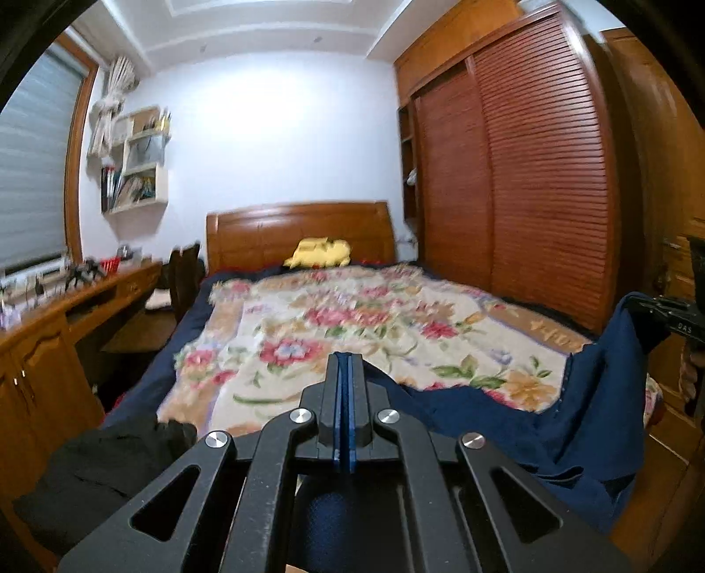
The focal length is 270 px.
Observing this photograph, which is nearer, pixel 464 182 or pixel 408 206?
pixel 464 182

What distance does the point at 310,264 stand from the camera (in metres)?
1.720

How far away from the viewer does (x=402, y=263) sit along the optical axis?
1.975 m

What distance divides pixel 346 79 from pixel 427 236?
4.961ft

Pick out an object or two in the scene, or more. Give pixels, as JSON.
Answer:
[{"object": "dark crumpled garment", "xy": [109, 459]}]

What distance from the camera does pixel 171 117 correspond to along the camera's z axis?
4.766 ft

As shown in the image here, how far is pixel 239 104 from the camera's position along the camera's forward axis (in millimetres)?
1598

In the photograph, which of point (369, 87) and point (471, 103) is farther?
point (369, 87)

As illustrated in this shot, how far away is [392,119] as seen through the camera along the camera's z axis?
1.930 metres

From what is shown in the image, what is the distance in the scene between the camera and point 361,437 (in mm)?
77

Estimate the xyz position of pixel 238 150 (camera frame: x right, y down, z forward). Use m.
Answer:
(-0.801, -1.097, 1.704)

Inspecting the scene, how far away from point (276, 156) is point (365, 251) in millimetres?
995

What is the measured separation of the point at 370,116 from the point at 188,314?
1.974 m

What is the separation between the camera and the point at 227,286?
1.512 m

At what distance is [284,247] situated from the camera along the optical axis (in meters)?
1.860

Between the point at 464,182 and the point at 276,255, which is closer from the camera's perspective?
the point at 464,182

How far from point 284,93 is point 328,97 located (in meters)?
0.349

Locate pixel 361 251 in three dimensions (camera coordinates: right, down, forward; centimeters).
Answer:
(11.5, -34.0, 200.3)
